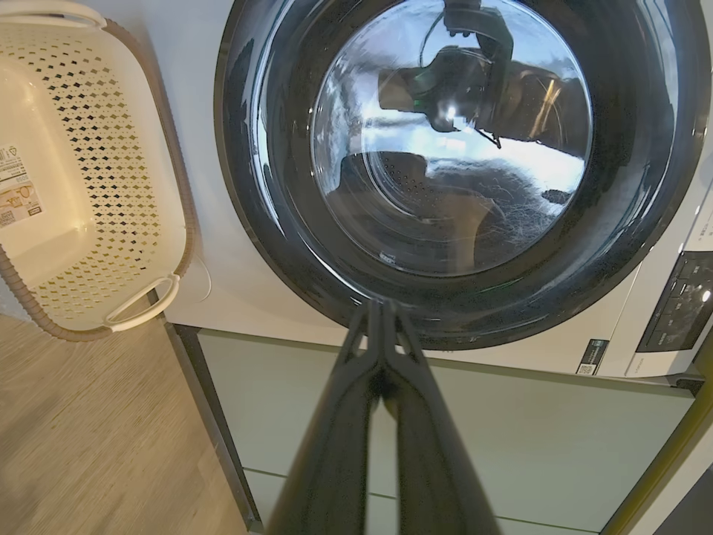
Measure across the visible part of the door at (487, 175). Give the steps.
Real size ≈ 48.6 cm
Opposite edges: (223, 175), (693, 175)
Apparent size = 693 − 223 = 470 px
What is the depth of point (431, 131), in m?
0.398
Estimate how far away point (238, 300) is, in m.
0.553
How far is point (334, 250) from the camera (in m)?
0.453
